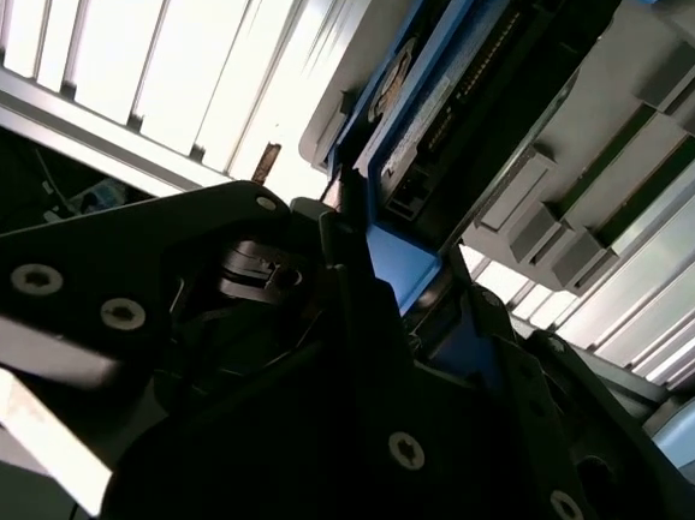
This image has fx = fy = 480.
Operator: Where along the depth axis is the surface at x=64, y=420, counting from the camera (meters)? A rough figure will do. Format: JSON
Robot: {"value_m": 0.06}
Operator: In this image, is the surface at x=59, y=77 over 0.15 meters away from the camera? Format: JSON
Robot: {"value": true}
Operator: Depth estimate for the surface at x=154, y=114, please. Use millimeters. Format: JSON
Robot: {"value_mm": 279}
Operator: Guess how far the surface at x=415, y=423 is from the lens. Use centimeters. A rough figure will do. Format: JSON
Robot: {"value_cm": 7}
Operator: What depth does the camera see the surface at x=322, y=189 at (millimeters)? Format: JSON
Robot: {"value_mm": 301}
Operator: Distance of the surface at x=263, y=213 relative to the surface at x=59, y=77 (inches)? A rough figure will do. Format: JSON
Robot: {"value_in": 9}
